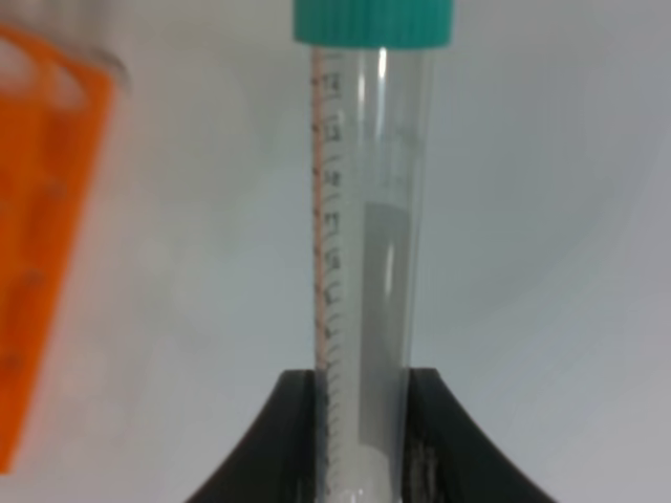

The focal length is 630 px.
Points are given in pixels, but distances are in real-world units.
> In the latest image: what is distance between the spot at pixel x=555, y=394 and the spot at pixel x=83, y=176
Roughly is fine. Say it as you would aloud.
Twenty-one centimetres.
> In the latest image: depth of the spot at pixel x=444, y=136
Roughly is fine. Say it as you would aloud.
Twenty-five centimetres.
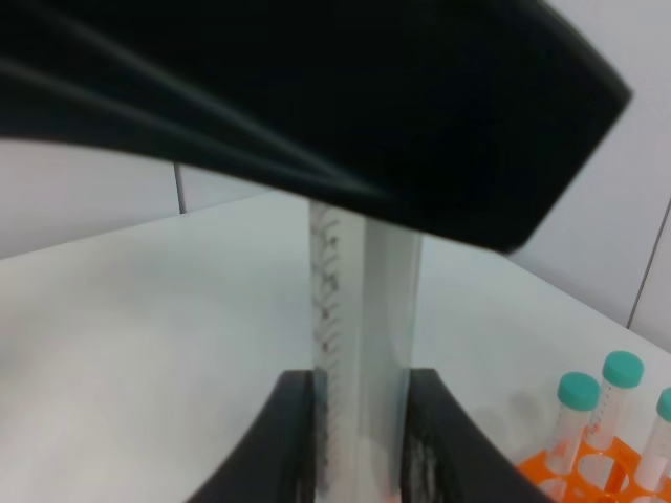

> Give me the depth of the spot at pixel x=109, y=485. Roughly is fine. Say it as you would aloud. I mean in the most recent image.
Forty-one centimetres.
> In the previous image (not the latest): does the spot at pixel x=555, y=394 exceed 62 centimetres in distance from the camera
No.
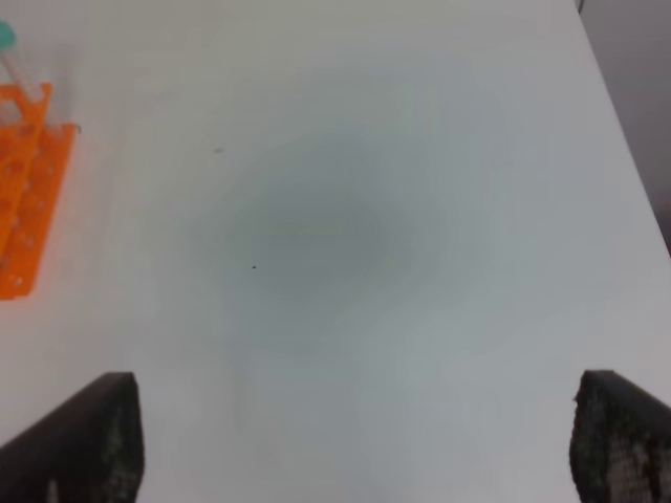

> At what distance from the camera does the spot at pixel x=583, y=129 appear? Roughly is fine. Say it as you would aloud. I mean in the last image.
Fifty-four centimetres.
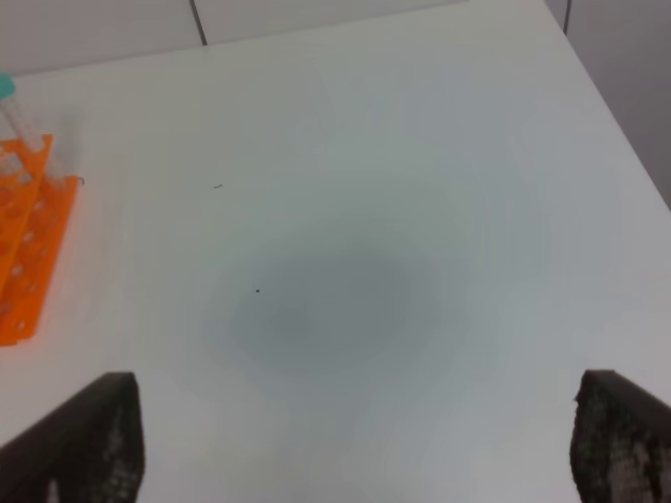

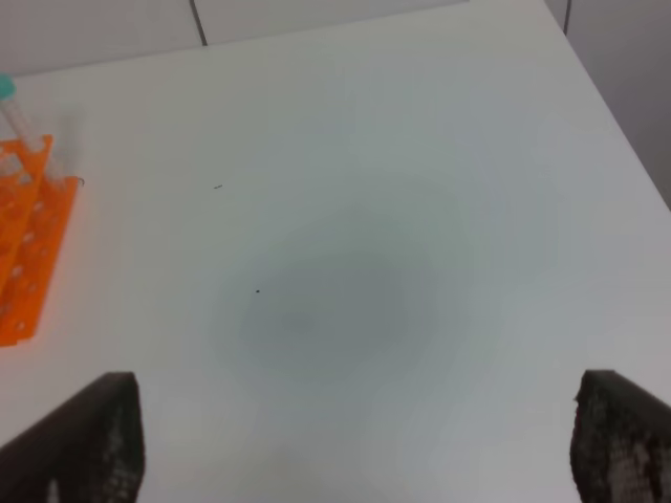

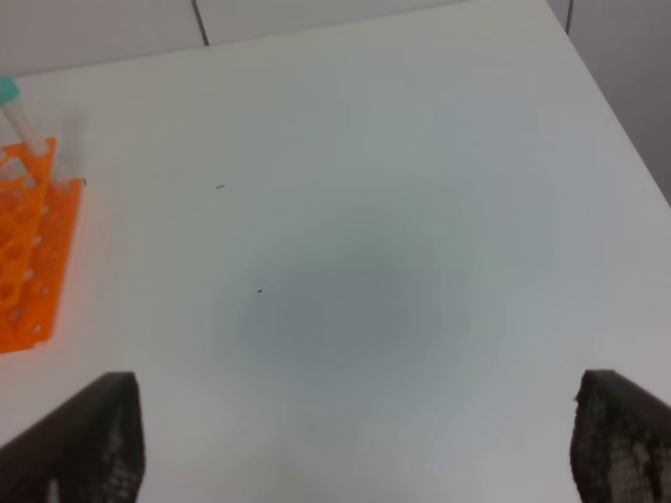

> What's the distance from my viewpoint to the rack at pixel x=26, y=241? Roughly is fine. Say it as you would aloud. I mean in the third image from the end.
Forty-nine centimetres.
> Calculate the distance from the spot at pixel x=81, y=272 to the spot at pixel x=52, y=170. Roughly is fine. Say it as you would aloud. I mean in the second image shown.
Eleven centimetres.
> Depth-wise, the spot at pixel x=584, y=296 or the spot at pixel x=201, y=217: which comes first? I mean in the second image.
The spot at pixel x=584, y=296.
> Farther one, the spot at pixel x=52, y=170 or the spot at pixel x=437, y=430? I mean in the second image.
The spot at pixel x=52, y=170.
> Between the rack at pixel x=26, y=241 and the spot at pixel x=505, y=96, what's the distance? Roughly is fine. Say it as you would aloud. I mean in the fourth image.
Forty-two centimetres.
